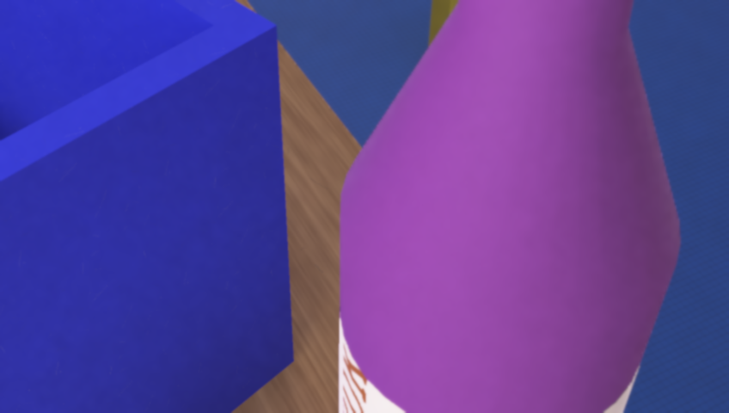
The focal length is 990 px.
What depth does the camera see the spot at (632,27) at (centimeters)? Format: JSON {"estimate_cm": 187.0}
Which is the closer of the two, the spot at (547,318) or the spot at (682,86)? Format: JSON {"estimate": "spot at (547,318)"}
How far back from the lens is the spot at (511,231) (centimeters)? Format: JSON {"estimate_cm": 18.8}
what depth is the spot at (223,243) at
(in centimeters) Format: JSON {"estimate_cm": 33.6}
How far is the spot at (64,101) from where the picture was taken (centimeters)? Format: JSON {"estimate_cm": 41.2}
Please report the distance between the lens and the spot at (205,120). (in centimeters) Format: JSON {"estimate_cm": 29.7}
